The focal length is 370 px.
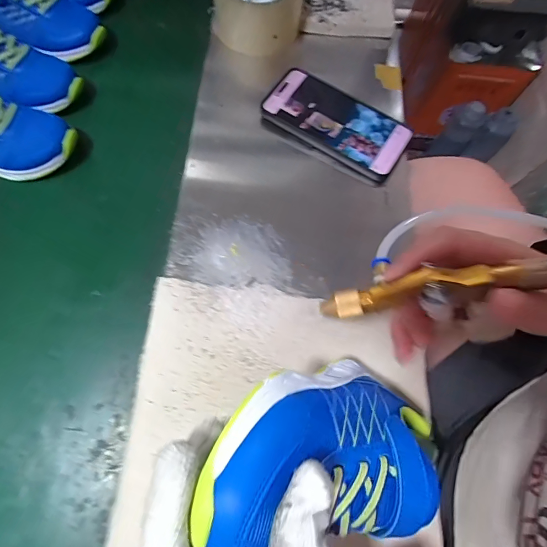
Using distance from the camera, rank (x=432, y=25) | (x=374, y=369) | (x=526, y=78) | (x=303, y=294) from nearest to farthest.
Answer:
1. (x=374, y=369)
2. (x=303, y=294)
3. (x=526, y=78)
4. (x=432, y=25)

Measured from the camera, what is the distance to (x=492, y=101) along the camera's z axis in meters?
0.96

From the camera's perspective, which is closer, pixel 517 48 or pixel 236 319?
pixel 236 319

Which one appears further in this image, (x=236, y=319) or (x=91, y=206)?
(x=91, y=206)

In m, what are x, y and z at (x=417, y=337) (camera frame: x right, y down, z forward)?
(0.088, 0.039, 0.235)

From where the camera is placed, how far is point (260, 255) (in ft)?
1.20

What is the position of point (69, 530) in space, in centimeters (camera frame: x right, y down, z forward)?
(-16.6, 20.8, 30.1)

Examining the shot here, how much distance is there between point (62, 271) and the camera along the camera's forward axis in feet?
1.23

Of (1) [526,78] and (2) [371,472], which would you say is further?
(1) [526,78]

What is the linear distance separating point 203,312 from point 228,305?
23 millimetres

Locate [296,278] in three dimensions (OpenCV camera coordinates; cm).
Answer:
(2.2, 0.4, 36.0)

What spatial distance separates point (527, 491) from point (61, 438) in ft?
1.25

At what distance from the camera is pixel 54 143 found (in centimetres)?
38.0

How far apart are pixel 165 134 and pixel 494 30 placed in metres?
0.83

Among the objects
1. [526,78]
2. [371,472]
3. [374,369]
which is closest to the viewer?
[371,472]

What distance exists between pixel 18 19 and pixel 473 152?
108.3 cm

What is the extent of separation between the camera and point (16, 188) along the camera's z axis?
0.42 meters

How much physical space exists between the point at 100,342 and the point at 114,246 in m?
0.10

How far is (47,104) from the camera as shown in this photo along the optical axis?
41.1 centimetres

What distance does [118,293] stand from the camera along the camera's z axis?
368 mm

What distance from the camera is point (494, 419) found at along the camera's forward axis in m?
0.37

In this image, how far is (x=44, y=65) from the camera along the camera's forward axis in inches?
15.89

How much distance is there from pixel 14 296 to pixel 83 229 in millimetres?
95
